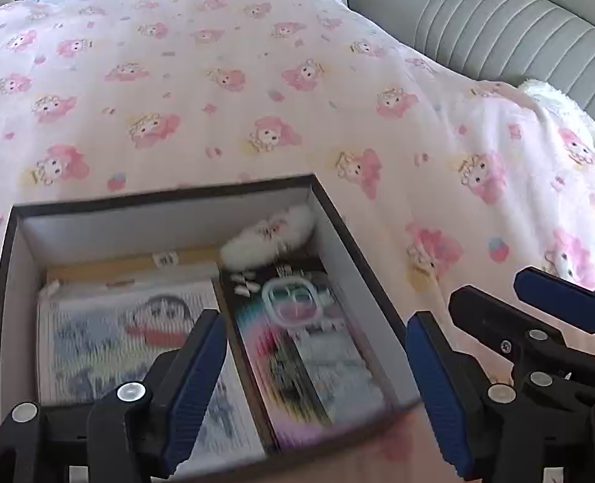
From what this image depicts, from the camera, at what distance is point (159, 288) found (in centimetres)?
36.2

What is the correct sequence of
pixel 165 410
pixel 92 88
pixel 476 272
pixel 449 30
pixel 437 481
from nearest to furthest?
pixel 165 410
pixel 437 481
pixel 476 272
pixel 92 88
pixel 449 30

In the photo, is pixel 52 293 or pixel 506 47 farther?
pixel 506 47

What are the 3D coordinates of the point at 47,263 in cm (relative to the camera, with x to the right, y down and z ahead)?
(-26.3, 2.7, 34.5)

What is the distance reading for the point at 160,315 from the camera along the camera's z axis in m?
0.344

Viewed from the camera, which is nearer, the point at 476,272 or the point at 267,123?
the point at 476,272

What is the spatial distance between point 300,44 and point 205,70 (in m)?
0.229

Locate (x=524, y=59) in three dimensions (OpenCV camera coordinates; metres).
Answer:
(0.526, -0.420, 0.712)

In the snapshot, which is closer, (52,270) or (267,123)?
(52,270)

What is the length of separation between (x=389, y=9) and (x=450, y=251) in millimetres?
951

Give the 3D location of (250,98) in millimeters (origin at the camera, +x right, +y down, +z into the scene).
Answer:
(-87, -261, 672)

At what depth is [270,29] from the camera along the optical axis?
83.6 cm

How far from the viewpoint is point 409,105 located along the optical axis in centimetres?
64.5

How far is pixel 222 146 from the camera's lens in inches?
22.37

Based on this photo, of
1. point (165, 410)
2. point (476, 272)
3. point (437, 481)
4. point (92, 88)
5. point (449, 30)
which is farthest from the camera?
point (449, 30)

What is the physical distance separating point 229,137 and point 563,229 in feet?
1.707

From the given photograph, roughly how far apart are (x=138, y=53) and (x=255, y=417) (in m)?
0.767

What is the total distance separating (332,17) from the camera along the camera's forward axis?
891 millimetres

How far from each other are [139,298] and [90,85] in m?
0.496

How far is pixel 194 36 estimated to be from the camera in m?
0.812

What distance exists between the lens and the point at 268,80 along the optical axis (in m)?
0.709

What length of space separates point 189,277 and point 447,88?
58.3cm

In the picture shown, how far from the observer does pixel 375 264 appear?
0.467 metres
